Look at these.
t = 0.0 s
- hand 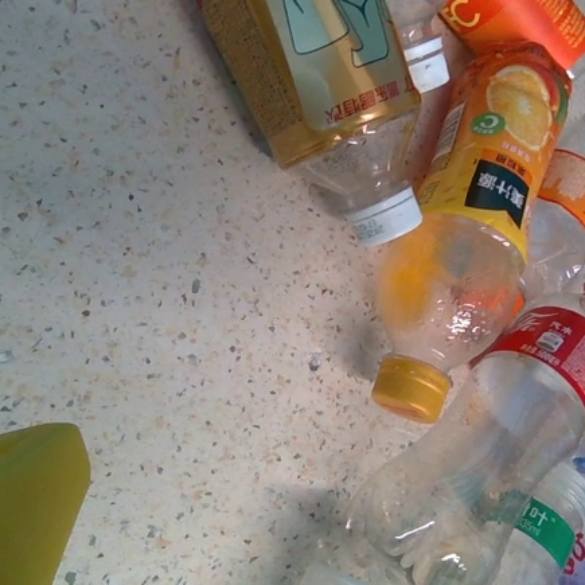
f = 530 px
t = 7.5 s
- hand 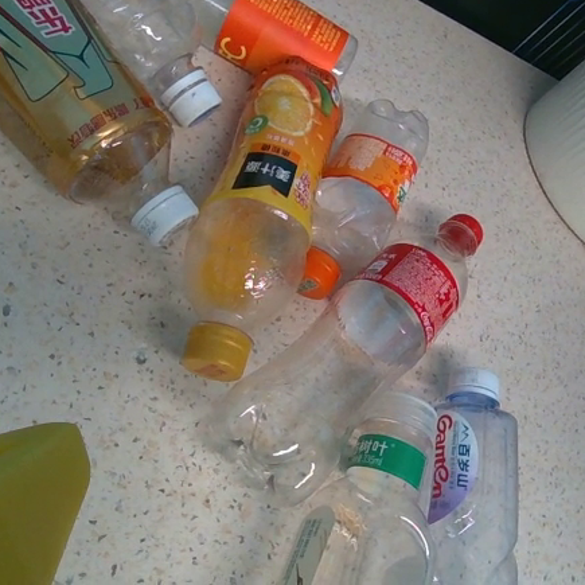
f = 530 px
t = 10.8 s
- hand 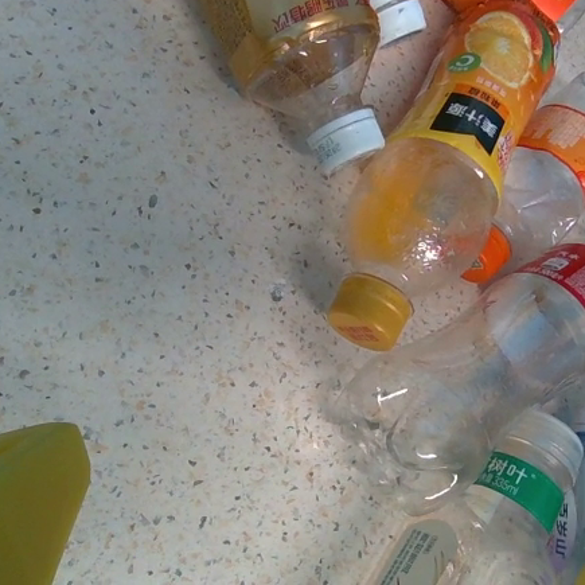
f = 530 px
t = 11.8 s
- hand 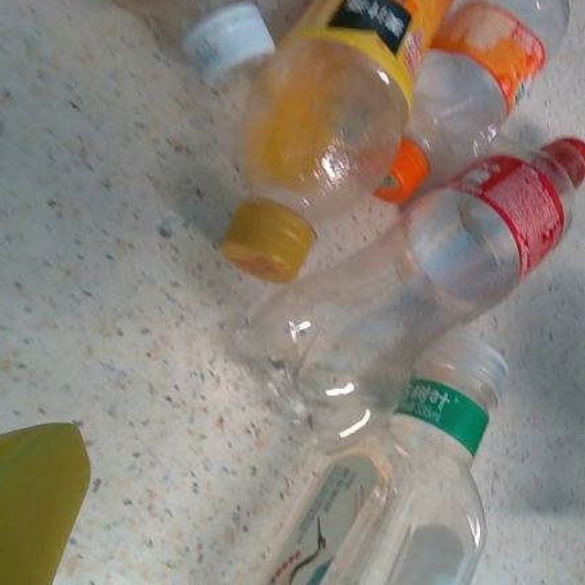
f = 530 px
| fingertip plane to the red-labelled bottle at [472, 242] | 0.13 m |
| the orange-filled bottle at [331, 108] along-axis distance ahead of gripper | 0.12 m |
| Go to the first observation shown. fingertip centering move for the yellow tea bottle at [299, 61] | left: 0.02 m, up: 0.05 m |
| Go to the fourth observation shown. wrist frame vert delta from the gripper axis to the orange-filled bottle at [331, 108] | up: 0.04 m |
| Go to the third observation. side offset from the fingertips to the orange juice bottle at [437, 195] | right: 0.04 m |
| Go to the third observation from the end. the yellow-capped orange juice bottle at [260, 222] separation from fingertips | 0.18 m |
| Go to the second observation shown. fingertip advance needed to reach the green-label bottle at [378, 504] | 0.11 m |
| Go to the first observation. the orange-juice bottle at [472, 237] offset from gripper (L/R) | right: 0.05 m |
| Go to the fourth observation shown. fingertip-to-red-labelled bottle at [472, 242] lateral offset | right: 0.05 m |
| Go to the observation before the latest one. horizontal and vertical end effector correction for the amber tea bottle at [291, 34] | left: 0.02 m, up: 0.06 m |
